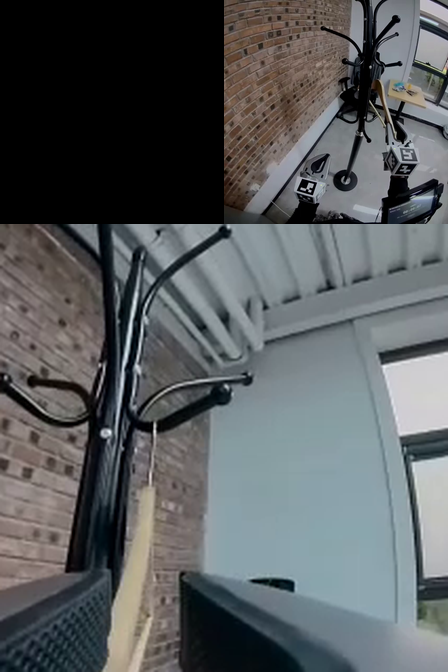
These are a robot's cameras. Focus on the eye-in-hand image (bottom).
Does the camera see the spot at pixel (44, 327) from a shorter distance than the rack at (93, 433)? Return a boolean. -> false
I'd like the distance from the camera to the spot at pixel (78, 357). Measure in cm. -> 109.8 cm
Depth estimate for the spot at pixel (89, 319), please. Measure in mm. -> 1168 mm
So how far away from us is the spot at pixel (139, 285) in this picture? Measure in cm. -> 44.5 cm
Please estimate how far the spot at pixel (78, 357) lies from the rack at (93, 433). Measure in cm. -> 94.4 cm
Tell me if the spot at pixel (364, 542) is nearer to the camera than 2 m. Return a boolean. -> true
